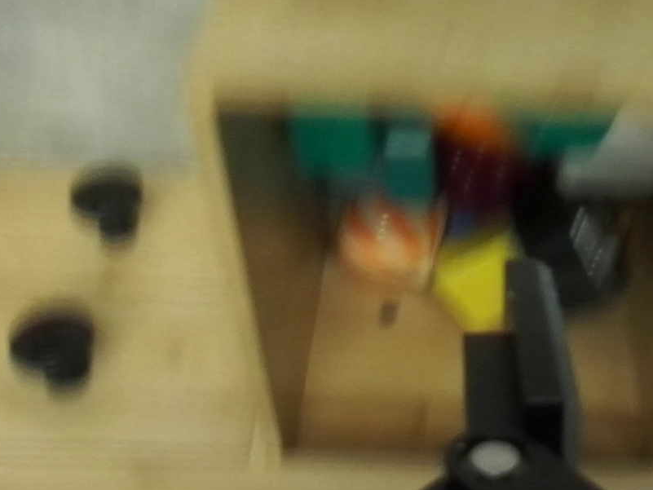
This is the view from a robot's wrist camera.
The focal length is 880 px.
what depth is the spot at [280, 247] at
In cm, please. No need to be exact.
It's about 32 centimetres away.
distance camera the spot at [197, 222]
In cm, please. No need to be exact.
I'd say 42 centimetres.
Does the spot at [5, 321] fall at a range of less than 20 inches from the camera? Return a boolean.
True
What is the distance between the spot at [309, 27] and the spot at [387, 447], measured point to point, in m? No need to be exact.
Approximately 0.19 metres.
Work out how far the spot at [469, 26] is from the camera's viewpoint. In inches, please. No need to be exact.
Close to 9 inches.
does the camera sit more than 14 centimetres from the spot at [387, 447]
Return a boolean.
True
